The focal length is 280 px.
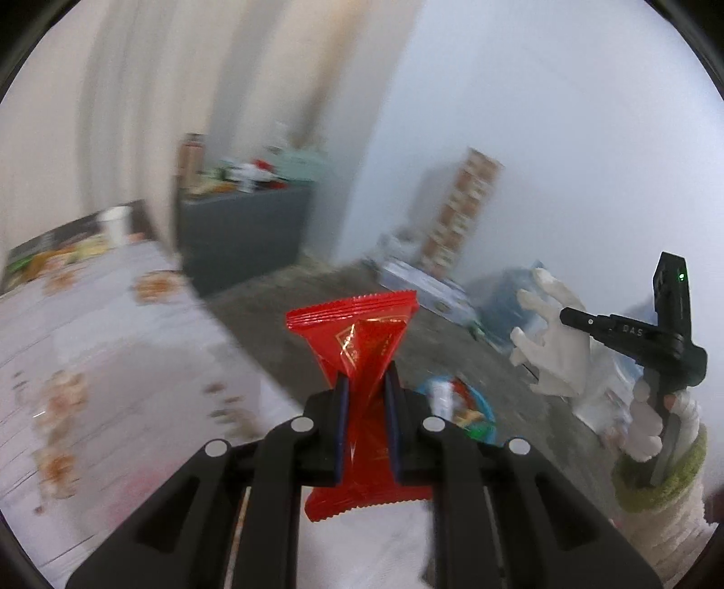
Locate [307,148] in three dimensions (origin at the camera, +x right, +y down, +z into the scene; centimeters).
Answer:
(-22.3, -63.4, 98.8)

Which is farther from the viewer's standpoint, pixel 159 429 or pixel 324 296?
pixel 324 296

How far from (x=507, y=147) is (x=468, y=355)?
1.069 m

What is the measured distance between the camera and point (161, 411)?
0.223 meters

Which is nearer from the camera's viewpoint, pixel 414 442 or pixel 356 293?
pixel 414 442

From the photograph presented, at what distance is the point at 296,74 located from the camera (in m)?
0.854

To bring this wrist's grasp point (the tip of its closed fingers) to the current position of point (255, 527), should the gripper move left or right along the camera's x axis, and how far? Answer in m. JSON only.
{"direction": "left", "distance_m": 0.022}

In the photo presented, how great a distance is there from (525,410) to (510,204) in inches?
39.63

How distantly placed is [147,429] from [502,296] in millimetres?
1382

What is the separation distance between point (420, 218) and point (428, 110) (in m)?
0.658

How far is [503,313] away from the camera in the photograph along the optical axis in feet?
4.054

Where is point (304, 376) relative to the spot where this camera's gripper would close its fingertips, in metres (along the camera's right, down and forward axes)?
(-0.185, 0.194, 0.733)

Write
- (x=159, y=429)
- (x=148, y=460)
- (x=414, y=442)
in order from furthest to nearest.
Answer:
(x=159, y=429)
(x=148, y=460)
(x=414, y=442)

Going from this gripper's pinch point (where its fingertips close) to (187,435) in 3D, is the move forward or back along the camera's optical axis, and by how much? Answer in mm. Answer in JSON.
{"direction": "forward", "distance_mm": 87}

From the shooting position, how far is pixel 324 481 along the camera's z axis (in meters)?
0.066

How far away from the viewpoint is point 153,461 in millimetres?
181

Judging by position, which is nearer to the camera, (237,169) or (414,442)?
(414,442)

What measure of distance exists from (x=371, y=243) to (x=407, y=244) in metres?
0.197

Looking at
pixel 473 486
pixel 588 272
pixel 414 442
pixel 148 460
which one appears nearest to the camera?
pixel 473 486

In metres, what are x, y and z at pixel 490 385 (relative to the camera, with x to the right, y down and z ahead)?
(0.556, 0.346, 1.082)

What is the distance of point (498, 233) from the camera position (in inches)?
51.98

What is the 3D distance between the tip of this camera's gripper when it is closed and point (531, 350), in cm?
21.4

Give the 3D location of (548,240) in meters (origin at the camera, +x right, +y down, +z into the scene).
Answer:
(0.943, -0.328, 1.156)

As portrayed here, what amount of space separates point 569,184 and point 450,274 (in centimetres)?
87.4

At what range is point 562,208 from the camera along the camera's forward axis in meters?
1.056

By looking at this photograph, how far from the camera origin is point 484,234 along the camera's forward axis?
1.370 metres

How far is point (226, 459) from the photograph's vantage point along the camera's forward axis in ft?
0.205
